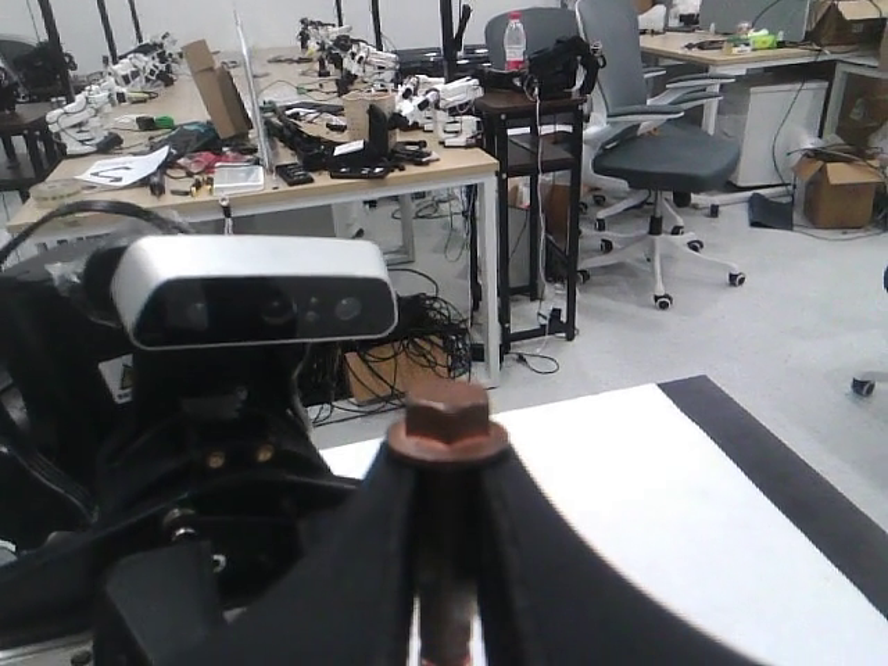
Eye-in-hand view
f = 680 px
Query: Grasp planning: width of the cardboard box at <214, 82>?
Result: ~10.2 cm
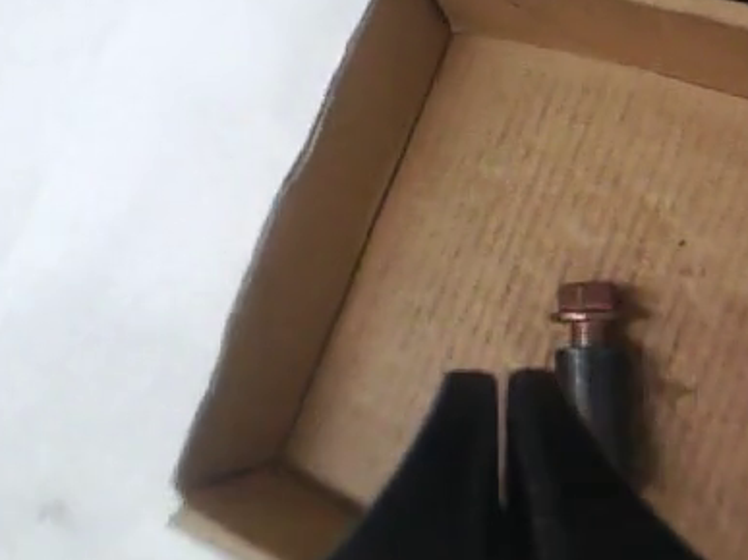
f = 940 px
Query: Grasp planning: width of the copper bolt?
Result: ~1.6 cm
